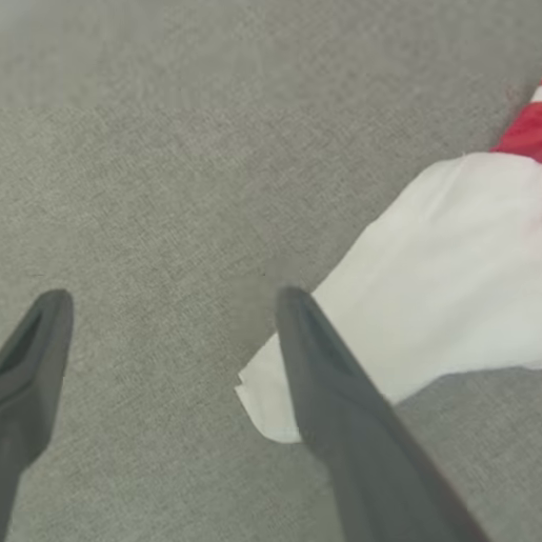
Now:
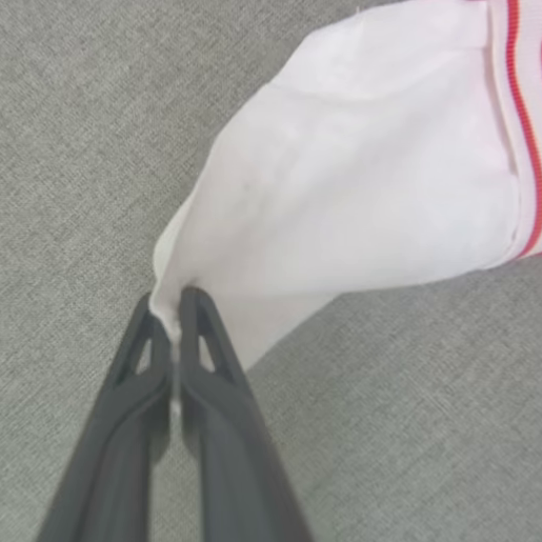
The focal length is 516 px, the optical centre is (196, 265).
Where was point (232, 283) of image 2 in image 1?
hidden
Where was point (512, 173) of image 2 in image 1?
out of view
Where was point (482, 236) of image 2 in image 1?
[531, 334]
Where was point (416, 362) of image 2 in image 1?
[461, 435]
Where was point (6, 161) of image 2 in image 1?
[142, 209]
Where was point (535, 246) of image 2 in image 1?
out of view
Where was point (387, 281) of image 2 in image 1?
[446, 357]
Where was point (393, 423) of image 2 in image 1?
hidden
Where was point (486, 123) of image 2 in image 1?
out of view
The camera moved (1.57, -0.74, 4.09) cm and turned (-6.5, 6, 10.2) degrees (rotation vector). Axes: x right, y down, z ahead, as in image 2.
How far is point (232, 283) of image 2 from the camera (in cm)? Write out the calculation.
Match in image 1: hidden, so can't triangulate
Depth by eye ≈ 12.9 cm
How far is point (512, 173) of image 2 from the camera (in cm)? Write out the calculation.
Match in image 1: out of view, so can't triangulate
Depth by eye ≈ 14.4 cm
